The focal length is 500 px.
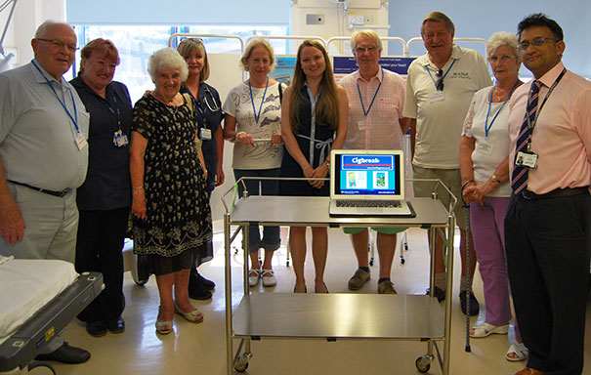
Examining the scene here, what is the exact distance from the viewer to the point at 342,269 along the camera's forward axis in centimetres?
372

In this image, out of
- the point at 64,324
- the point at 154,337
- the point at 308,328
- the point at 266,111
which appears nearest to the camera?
the point at 64,324

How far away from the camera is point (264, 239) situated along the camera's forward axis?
335 centimetres

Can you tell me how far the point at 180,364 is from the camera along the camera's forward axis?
2.36 metres

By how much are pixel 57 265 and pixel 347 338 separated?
46.1 inches

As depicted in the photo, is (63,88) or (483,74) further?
(483,74)

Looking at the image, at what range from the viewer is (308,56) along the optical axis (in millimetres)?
2771

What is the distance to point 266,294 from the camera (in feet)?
8.09

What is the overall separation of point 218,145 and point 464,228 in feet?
5.18

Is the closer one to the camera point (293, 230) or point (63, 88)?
point (63, 88)

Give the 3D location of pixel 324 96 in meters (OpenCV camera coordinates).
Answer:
(0.16, -0.51, 2.81)

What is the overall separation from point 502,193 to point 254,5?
5.37 meters

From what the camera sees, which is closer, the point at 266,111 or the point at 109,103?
the point at 109,103

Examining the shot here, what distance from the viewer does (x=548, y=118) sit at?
1888 millimetres

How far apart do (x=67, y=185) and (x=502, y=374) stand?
2.11 metres

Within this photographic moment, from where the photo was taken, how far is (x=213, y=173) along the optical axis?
315cm

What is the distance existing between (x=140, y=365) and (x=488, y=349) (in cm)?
168

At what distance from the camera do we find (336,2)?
5223mm

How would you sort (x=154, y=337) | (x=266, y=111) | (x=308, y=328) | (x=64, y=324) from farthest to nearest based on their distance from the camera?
1. (x=266, y=111)
2. (x=154, y=337)
3. (x=308, y=328)
4. (x=64, y=324)

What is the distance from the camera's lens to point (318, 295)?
8.06 ft

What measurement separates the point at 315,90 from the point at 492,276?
54.0 inches

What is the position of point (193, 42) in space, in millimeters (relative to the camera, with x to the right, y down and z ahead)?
(-594, -848, 2939)

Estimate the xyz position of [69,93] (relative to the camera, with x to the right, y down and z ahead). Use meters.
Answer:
(-1.02, -0.42, 2.27)
